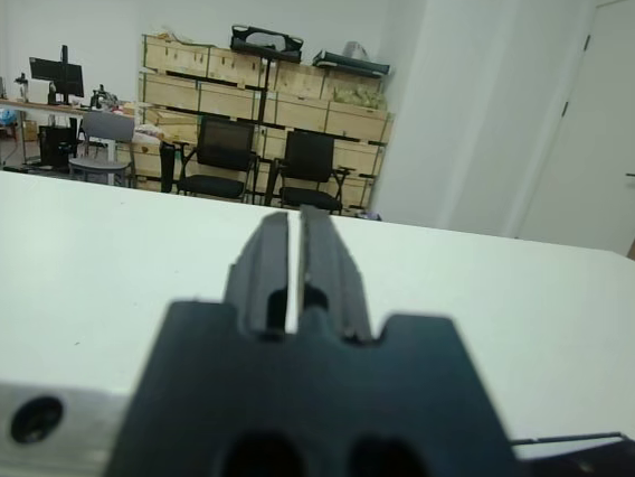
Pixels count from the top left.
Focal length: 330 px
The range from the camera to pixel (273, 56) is 277.7cm.
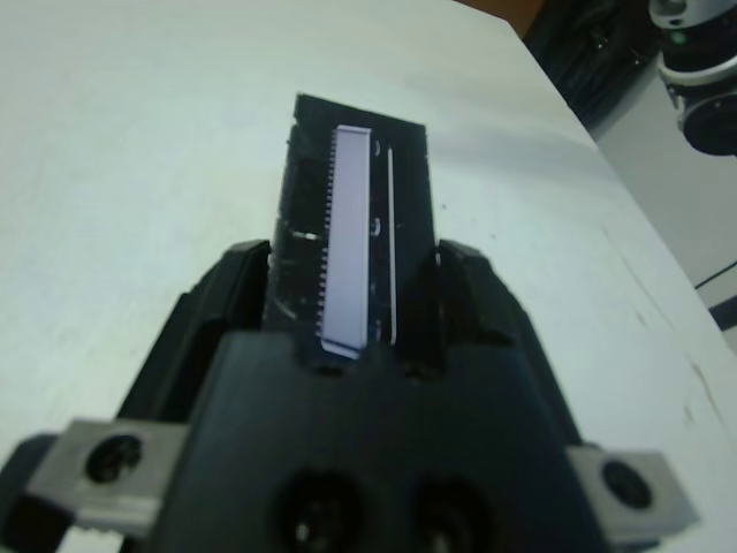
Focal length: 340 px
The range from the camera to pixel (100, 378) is 9.5cm.
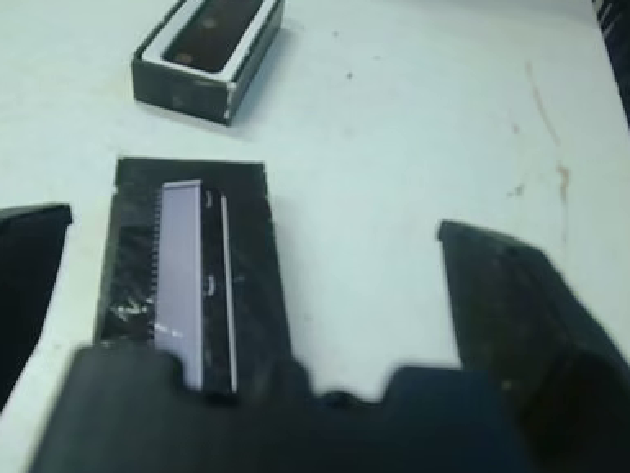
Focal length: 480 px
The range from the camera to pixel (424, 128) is 25.8cm.
